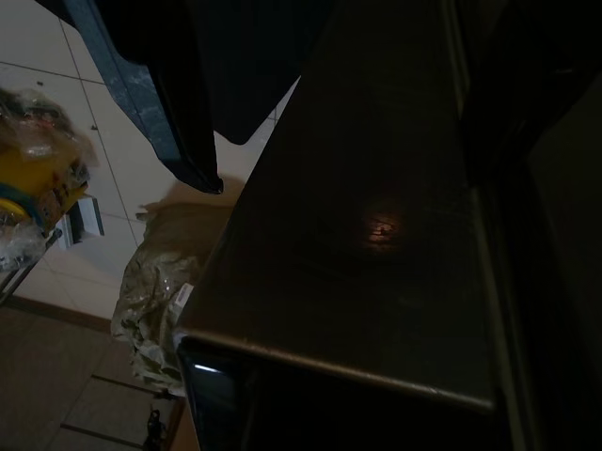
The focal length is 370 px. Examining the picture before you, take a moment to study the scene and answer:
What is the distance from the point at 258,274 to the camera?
0.073 meters

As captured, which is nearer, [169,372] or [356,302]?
[356,302]

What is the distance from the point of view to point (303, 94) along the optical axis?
11.5 centimetres

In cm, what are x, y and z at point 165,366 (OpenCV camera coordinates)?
(-36.5, 36.1, 100.3)

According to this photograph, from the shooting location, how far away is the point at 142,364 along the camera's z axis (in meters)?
1.004

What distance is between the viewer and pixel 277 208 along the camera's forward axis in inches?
3.33

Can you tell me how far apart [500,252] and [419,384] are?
3.5 cm

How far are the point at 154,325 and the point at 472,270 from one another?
1.021 m

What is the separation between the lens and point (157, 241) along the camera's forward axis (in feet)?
3.373

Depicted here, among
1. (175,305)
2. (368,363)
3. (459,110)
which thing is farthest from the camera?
(175,305)

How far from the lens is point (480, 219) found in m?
0.083

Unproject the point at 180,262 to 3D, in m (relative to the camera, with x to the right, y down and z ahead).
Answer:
(-0.310, 0.075, 0.960)

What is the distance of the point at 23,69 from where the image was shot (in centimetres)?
98.6

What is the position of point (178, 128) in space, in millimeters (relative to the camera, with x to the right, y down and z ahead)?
(-25, -22, 77)

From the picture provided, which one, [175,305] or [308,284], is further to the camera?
[175,305]

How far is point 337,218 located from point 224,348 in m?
0.037

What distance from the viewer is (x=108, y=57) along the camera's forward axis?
0.210 ft

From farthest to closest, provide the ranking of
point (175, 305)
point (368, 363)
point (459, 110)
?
point (175, 305)
point (459, 110)
point (368, 363)

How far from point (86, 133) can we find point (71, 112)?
0.069m

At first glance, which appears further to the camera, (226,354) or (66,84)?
(66,84)

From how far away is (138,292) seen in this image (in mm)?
987
